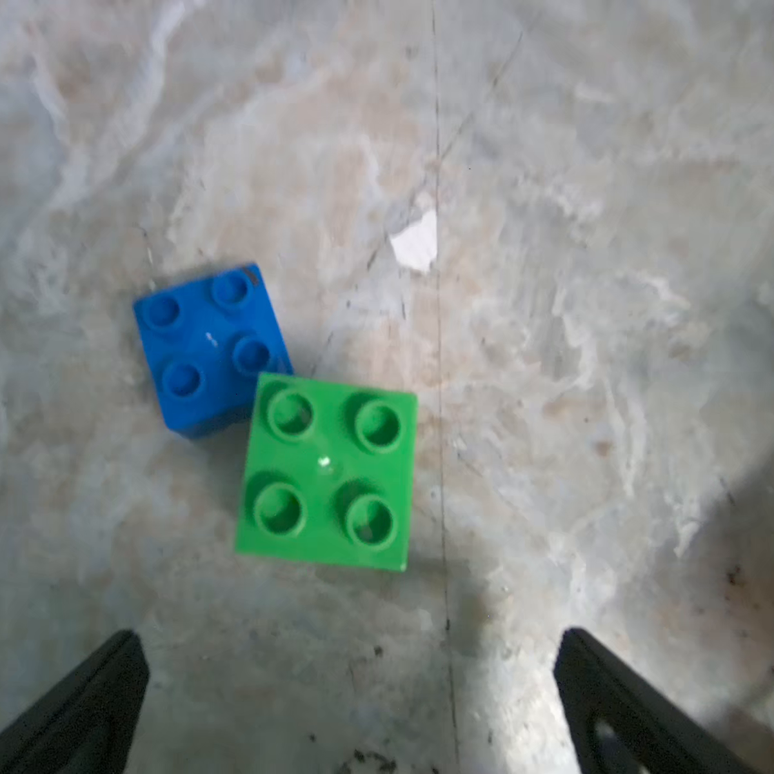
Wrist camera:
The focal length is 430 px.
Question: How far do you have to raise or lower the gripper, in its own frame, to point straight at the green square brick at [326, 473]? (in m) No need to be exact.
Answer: 0.04 up

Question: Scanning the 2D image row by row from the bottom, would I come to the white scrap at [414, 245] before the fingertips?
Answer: No.

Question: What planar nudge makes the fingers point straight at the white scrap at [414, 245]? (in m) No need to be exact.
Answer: 0.02 right and 0.07 up

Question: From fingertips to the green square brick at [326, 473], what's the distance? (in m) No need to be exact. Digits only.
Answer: 0.04

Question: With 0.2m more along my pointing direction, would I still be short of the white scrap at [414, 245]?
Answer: No.

